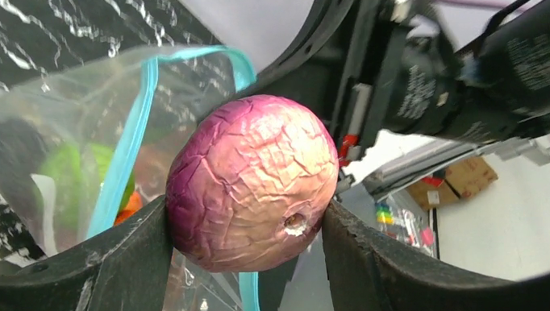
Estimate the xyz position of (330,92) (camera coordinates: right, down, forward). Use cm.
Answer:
(3.3, -3.8, 21.2)

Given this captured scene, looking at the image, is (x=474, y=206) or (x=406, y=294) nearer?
(x=406, y=294)

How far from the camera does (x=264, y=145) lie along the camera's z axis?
0.377 ft

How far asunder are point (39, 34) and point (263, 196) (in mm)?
469

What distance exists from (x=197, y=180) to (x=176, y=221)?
1.9cm

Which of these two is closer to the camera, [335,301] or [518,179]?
[335,301]

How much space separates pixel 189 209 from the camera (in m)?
0.12

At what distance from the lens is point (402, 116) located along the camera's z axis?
0.22 metres

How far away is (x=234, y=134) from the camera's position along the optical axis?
11.5cm

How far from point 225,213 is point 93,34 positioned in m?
0.49

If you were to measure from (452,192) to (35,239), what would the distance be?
3.27 m

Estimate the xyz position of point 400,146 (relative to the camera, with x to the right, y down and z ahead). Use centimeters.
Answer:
(17.3, -1.3, 49.6)

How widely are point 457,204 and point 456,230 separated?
0.841 ft

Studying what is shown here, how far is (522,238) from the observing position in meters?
2.42

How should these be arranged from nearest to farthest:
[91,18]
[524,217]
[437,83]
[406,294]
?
[406,294], [437,83], [91,18], [524,217]

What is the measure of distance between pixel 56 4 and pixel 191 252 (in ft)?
1.66

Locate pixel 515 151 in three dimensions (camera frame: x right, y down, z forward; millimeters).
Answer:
(489, -7, 736)

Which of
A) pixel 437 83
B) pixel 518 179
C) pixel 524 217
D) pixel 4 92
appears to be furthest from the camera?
pixel 518 179

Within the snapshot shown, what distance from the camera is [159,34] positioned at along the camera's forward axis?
1.916ft

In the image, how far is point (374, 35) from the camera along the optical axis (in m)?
0.20

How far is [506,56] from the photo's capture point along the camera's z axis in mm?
196

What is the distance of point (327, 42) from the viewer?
0.643ft

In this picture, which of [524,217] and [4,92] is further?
[524,217]
